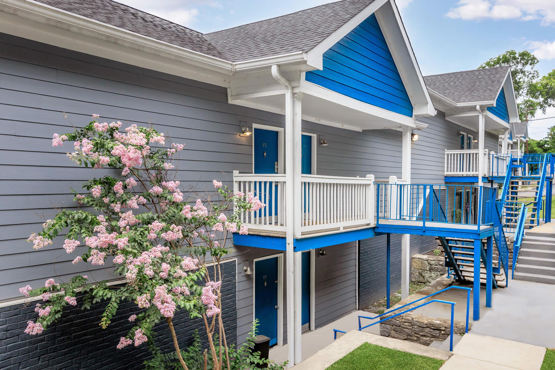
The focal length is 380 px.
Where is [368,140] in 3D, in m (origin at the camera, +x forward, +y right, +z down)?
(11.17, 2.65, -1.30)

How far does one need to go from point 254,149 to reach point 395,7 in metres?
4.26

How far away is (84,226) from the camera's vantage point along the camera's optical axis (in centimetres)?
425

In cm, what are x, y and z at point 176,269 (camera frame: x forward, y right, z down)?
(426, -112, 93)

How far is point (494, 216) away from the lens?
8438mm

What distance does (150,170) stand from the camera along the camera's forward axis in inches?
223

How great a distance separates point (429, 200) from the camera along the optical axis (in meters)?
10.5

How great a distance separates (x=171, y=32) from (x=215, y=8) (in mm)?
58743

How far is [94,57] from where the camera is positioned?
199 inches

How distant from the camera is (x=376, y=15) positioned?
816cm

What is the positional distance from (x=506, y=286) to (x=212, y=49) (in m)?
8.87

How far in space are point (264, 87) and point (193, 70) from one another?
117cm

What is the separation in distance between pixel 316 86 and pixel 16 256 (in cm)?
487

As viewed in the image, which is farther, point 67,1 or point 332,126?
point 332,126

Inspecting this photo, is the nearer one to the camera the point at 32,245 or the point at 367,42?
the point at 32,245

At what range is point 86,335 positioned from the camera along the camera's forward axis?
15.9 ft

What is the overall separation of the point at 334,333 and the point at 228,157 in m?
4.18

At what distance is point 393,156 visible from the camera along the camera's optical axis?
496 inches

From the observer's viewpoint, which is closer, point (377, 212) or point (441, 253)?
point (377, 212)

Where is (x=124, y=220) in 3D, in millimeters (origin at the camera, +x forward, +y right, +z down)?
(4387, -1746, 408)

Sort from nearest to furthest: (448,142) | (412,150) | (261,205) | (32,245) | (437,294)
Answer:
(32,245)
(261,205)
(437,294)
(412,150)
(448,142)

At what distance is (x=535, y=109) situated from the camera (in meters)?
37.1

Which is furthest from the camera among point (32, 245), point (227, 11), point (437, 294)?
point (227, 11)
